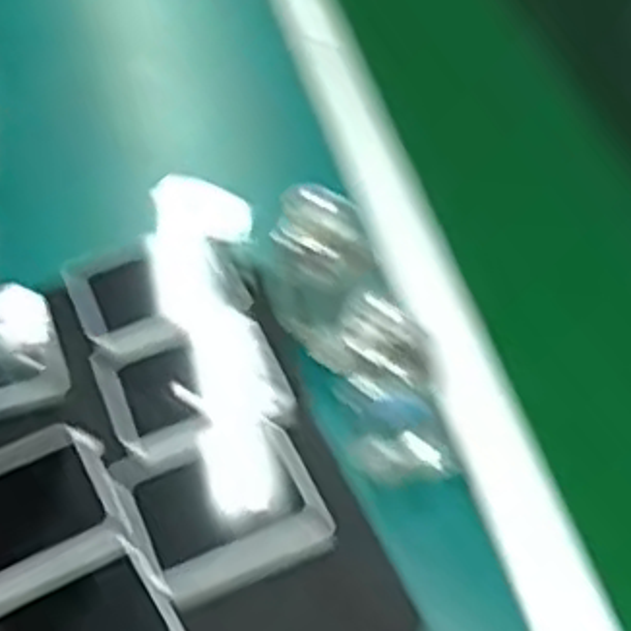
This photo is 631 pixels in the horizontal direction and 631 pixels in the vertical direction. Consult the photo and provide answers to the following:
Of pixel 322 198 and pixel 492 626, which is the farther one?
pixel 322 198

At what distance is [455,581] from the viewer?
2.143 ft

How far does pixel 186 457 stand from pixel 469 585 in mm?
178

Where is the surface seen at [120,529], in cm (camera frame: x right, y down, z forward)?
(-11.1, 12.2, 63.6)

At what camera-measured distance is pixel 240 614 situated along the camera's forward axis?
602 millimetres

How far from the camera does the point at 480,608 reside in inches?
25.26

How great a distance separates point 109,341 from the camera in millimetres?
728

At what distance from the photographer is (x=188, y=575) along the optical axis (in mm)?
608

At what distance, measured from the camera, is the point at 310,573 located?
2.013ft

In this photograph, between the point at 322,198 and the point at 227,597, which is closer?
the point at 227,597

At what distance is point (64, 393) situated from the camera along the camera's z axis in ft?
2.377

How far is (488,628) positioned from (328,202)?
0.272 meters

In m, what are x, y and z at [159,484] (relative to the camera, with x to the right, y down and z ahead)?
(-0.091, 0.099, 0.657)

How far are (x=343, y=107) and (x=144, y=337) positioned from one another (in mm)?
372

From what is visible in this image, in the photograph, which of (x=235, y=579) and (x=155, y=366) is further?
(x=155, y=366)

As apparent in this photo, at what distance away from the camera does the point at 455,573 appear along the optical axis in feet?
2.151

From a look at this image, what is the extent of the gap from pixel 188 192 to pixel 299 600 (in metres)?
0.584

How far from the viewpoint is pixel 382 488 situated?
69.0cm

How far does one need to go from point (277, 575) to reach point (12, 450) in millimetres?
183

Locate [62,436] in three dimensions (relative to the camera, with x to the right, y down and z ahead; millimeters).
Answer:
(-155, 74, 684)

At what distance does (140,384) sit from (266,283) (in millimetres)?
130
